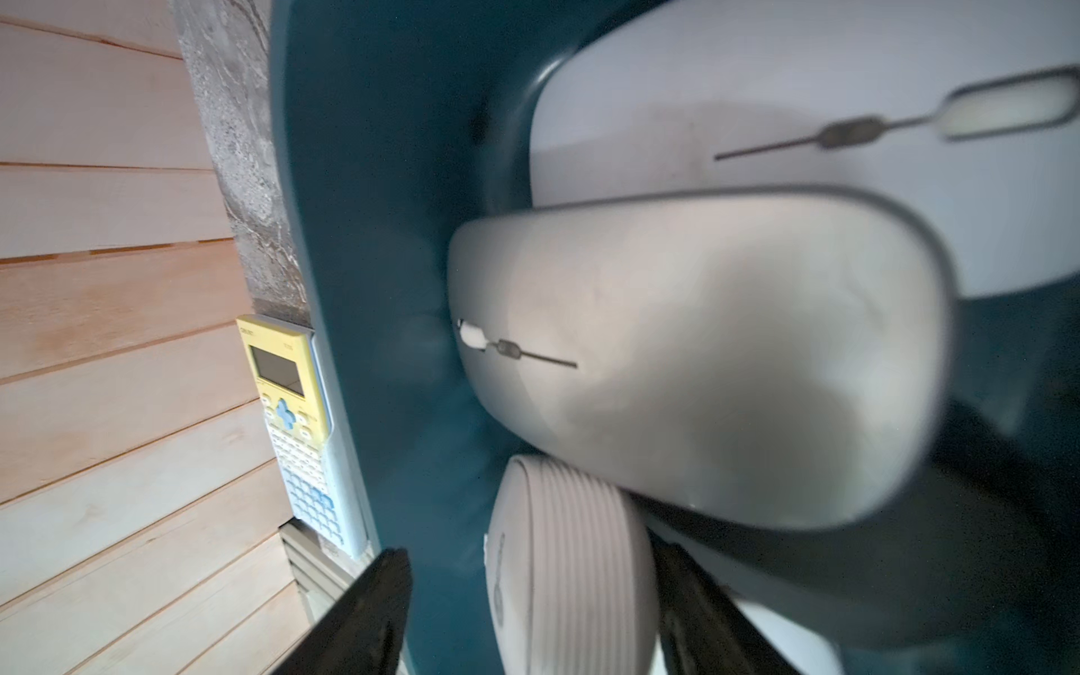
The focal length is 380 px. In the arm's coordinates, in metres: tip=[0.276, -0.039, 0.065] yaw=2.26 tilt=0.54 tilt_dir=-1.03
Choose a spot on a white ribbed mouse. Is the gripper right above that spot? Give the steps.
White ribbed mouse: at (567, 561)
Going straight down, the gripper lands at: (530, 559)
Offset right in the image ≈ 0.011 m
Offset up in the image ≈ 0.009 m
Image right, in the arm's axes = (cos(yaw), sin(yaw)) = (cos(2.26), sin(2.26)) = (-0.636, 0.772)
Image up, in the arm's axes = (-sin(yaw), cos(yaw)) = (-0.772, -0.636)
Move = offset right · image right + offset up · image up = 0.011 · (-0.636, 0.772) + 0.009 · (-0.772, -0.636) = (-0.014, 0.003) m
New position = tip + move = (0.276, -0.039) + (-0.014, 0.003) = (0.262, -0.036) m
Length of the move = √((-0.014)² + 0.003²) = 0.014 m
Lined up (within 0.02 m)? 0.014 < 0.02, so yes
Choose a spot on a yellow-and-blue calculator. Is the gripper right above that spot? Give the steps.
Yellow-and-blue calculator: at (293, 421)
Going straight down, the gripper lands at: (530, 559)
Offset right in the image ≈ -0.207 m
Offset up in the image ≈ -0.053 m (measured in the arm's xy plane; from this camera angle, the point appears above the landing spot)
Image right, in the arm's axes = (cos(yaw), sin(yaw)) = (cos(2.26), sin(2.26)) = (-0.636, 0.772)
Image up, in the arm's axes = (-sin(yaw), cos(yaw)) = (-0.772, -0.636)
Move = offset right · image right + offset up · image up = -0.207 · (-0.636, 0.772) + (-0.053) · (-0.772, -0.636) = (0.173, -0.126) m
New position = tip + move = (0.276, -0.039) + (0.173, -0.126) = (0.449, -0.165) m
Length of the move = √(0.173² + (-0.126)²) = 0.214 m
Lined up (within 0.02 m)? 0.214 ≥ 0.02, so no
